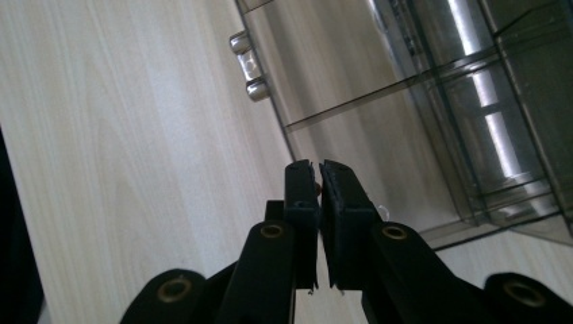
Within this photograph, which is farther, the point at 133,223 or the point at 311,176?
the point at 133,223

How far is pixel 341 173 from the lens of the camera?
92 mm

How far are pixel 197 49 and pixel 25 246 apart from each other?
0.25 metres

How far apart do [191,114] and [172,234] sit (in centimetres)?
7.8

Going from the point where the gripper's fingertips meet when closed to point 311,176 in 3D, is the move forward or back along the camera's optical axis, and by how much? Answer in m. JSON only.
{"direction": "back", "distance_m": 0.020}

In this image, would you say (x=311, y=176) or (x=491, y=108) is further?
(x=491, y=108)

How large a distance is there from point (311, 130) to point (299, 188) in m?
0.11

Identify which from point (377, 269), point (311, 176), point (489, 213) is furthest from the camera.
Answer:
point (489, 213)

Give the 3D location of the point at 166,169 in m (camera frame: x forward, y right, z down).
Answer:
(0.190, -0.077, 0.005)

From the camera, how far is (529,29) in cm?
17.6

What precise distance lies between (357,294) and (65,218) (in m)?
0.20

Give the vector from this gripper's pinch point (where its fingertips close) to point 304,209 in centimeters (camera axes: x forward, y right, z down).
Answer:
(-3.8, -0.4, 0.6)

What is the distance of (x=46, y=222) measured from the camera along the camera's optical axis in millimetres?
192

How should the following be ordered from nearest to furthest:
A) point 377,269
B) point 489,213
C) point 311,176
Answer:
point 377,269, point 311,176, point 489,213

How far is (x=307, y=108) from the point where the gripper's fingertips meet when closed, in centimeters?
8.5

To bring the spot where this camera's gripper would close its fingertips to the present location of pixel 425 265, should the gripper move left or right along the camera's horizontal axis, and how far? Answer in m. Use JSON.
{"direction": "right", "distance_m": 0.019}

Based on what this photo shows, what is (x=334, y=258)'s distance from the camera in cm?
7.7

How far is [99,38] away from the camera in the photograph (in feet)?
0.64

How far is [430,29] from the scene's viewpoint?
0.18 m

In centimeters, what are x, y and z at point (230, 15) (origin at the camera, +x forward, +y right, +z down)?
(19.1, -3.6, -9.6)

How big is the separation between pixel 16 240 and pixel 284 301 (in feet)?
1.07

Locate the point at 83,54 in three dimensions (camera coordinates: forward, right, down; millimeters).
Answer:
(195, -136, -72)

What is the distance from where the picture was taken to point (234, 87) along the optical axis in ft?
0.62

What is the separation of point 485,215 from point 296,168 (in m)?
0.15

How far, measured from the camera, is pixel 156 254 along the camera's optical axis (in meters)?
0.19

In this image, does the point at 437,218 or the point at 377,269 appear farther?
the point at 437,218

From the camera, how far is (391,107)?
18.4 cm
